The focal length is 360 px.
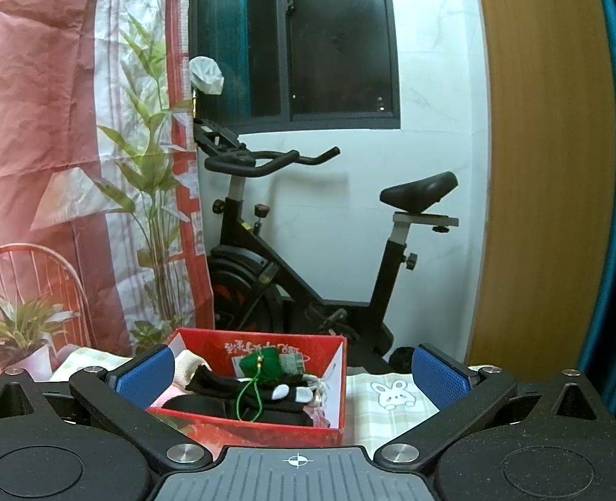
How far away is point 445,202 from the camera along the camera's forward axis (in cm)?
130.5

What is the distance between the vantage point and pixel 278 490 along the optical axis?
0.157ft

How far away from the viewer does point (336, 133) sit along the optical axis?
1389 mm

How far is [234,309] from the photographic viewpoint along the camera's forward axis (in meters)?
1.388

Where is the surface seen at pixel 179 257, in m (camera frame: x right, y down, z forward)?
(-0.414, 0.022, 1.124)

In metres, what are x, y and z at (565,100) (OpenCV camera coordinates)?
(0.528, -0.308, 0.558)

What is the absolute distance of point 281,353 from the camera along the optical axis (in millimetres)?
621

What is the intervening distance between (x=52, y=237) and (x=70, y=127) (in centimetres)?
26.5

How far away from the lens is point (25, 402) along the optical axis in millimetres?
61

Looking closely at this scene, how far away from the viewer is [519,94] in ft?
1.963

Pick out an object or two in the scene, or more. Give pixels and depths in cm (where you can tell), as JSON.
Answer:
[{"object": "cord", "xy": [259, 366]}, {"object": "black exercise bike", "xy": [285, 275], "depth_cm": 130.2}, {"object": "wooden panel", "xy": [531, 139], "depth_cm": 61.5}, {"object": "red cardboard box", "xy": [261, 430], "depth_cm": 39.9}]

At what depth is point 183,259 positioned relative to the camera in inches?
44.99

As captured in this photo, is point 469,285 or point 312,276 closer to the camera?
point 469,285

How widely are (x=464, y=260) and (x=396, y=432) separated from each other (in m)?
0.959

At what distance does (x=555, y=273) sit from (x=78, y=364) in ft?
3.600

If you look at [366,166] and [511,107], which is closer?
[511,107]

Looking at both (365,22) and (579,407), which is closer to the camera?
(579,407)

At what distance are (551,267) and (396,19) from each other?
106.7cm
